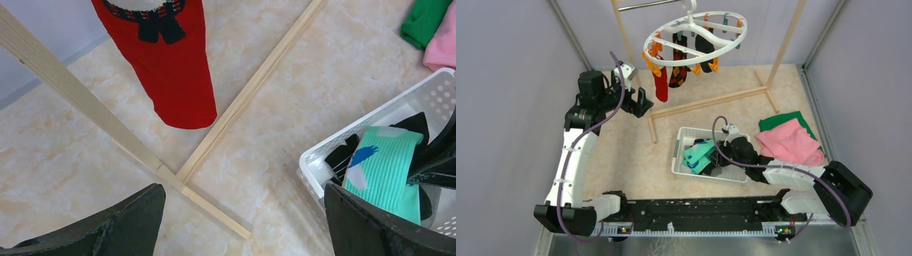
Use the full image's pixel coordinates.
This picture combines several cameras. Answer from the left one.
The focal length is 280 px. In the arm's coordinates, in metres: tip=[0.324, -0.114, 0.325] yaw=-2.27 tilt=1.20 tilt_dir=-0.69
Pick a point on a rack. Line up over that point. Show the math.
Rack: pixel (62, 90)
Where the gripper would land: (247, 230)
Error right in the image ~ -0.093 m
Error up in the image ~ 0.048 m
Image right, in the arm's axes = (cos(yaw), sin(yaw)) = (cos(-2.27), sin(-2.27)) = (-0.644, -0.765)
Image up, in the arm's axes = (-sin(yaw), cos(yaw)) = (0.765, -0.644)
Move = error right * image right + error up * image up = -0.093 * (-0.644, -0.765) + 0.048 * (0.765, -0.644) = (0.097, 0.040) m
Goal = tip + move = (0.324, -0.114) + (0.097, 0.040) = (0.421, -0.074) m
Length of the move = sqrt(0.097**2 + 0.040**2) = 0.105 m
Lined up already (within 0.02 m)? 0.105 >= 0.02, so no
